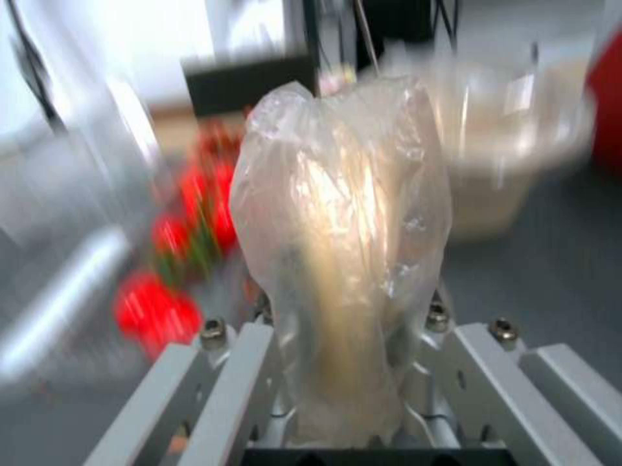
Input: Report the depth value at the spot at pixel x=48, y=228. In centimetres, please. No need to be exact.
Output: 34 centimeters
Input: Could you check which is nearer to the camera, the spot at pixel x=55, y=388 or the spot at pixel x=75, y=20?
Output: The spot at pixel x=55, y=388
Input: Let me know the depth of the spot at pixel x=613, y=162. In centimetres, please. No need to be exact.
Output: 24 centimeters
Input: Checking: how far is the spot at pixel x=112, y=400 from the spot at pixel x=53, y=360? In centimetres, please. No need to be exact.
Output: 5 centimeters
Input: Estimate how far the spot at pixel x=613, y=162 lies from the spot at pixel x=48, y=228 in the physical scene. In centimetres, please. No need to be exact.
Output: 53 centimeters
